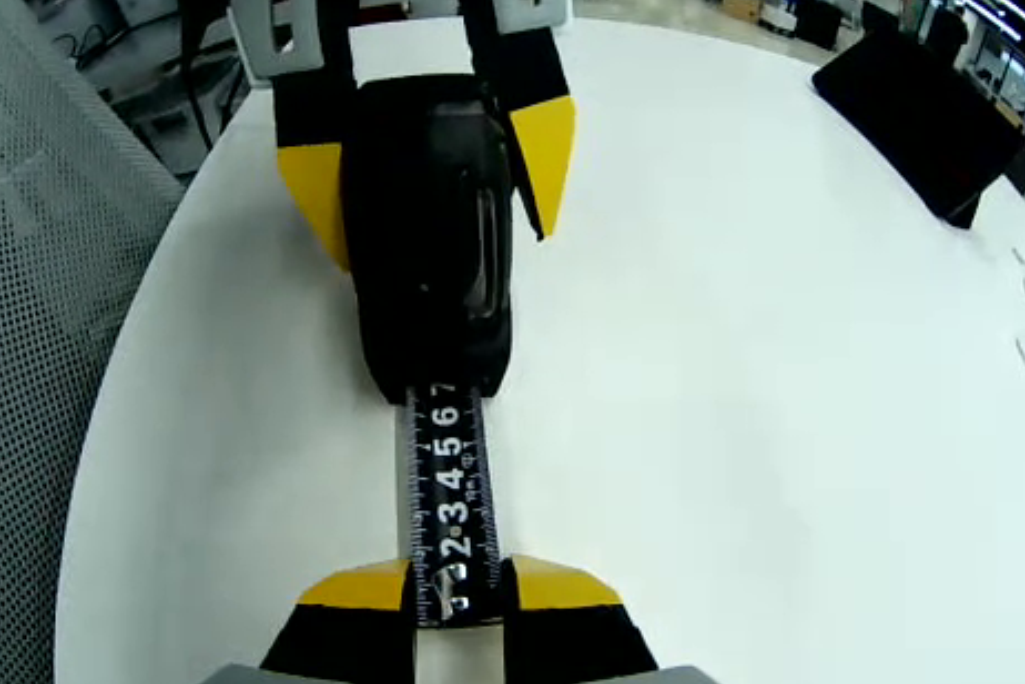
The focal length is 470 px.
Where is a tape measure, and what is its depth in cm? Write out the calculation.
Pixel: (455, 551)
Opposite edges: (408, 508), (490, 504)
Span in the image = sqrt((490 - 408)**2 + (508 - 504)**2) = 82 px
Actual span ~ 2.2 cm
Distance = focal length * actual span / span in the image = 470 * 2.2 / 82 = 12.6 cm
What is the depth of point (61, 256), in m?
0.177
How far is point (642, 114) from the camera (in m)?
0.270
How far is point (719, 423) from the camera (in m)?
0.146
